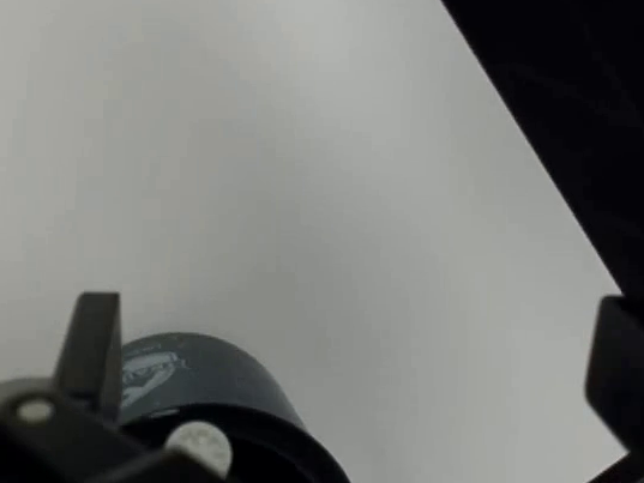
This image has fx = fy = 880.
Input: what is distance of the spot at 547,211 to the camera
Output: approx. 37.0 cm
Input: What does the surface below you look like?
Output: It is a plain, pale grey or white flat surface with a straight edge, beyond which it is dark.
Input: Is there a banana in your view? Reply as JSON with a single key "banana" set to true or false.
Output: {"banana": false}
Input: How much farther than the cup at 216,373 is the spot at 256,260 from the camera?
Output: approx. 5.1 cm
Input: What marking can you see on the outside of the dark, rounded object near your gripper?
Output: It has a pale, whitish printed logo on its side.
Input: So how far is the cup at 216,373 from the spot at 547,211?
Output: approx. 15.8 cm
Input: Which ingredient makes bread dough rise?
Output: Yeast
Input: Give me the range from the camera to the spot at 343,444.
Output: approx. 36.2 cm
